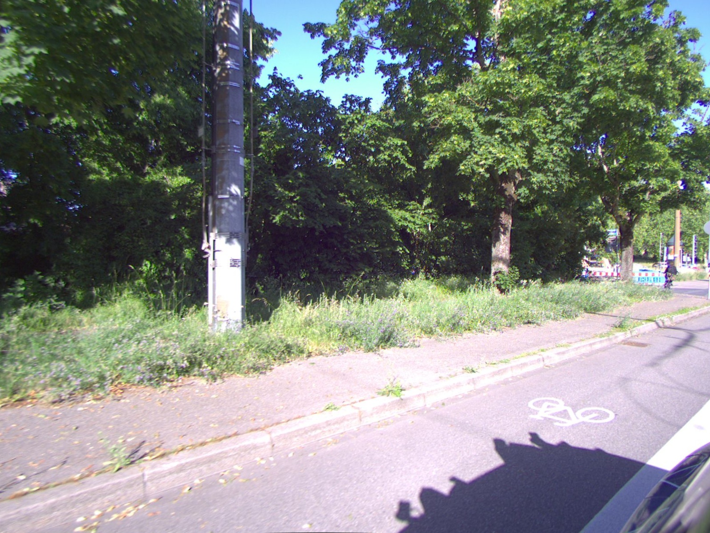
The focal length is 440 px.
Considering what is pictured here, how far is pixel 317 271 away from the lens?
45.7 ft

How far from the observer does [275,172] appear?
42.2 ft

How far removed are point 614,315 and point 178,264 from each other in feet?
36.7

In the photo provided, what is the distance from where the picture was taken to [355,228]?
46.7 feet

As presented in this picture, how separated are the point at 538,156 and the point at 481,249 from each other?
22.6 feet

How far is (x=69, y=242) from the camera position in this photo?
11177 mm

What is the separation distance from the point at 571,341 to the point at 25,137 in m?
11.0

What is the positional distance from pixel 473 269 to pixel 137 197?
12946 millimetres

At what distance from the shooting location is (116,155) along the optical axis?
1219 cm

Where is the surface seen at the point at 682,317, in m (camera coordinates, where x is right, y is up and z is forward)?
(9.05, -1.37, 13.00)

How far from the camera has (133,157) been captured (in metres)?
13.0

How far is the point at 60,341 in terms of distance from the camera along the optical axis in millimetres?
5518

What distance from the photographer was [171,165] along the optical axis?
1287 centimetres

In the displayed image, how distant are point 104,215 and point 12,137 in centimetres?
280

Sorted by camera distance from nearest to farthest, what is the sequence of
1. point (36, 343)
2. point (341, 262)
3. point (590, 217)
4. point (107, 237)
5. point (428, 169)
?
point (36, 343), point (107, 237), point (341, 262), point (428, 169), point (590, 217)

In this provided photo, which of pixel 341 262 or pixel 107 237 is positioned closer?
pixel 107 237

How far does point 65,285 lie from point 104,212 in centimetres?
214

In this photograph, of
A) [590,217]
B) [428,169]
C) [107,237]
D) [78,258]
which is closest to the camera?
[78,258]

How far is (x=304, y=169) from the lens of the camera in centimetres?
1217

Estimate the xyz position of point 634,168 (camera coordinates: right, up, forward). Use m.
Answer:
(11.28, 3.84, 18.76)

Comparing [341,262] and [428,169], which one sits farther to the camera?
[428,169]

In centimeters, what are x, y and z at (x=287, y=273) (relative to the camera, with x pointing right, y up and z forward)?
(-205, -20, 1318)

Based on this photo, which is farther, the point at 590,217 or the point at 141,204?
the point at 590,217
